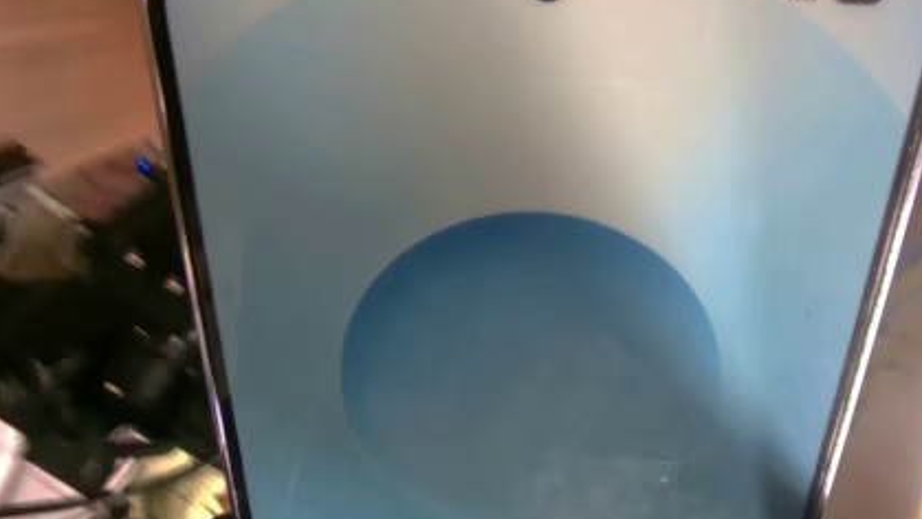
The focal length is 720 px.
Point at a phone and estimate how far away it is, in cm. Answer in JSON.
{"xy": [551, 124], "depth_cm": 6.6}
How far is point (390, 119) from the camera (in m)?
0.066
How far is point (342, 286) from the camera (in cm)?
7.3
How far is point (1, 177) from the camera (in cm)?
52.0
